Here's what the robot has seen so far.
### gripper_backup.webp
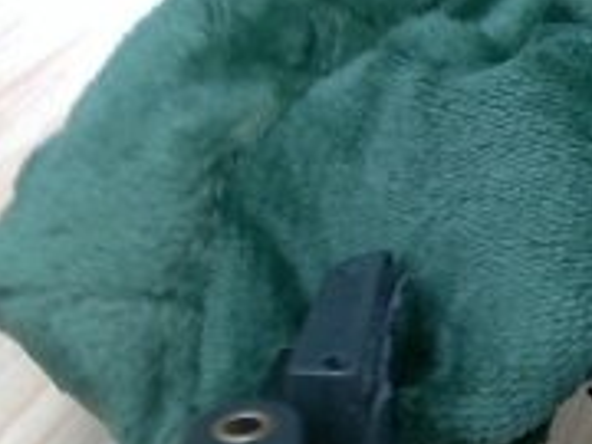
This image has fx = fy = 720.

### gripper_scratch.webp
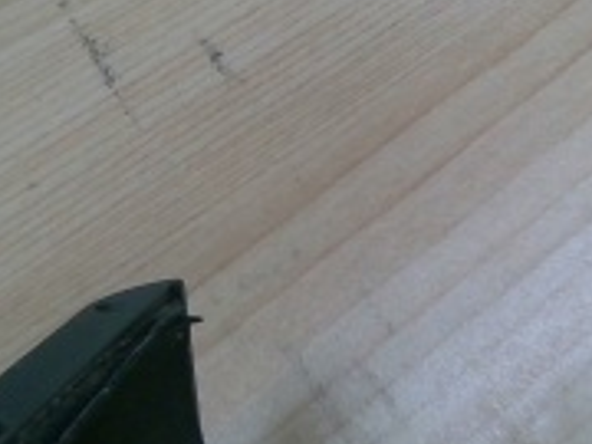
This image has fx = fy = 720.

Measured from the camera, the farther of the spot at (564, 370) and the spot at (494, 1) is the spot at (494, 1).
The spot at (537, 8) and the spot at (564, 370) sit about 7.5 cm from each other.
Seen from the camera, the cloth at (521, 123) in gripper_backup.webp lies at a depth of 8.9 cm.
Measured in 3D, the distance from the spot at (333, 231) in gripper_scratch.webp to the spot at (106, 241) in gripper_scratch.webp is 4.5 cm.
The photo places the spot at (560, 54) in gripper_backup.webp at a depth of 8.8 cm.
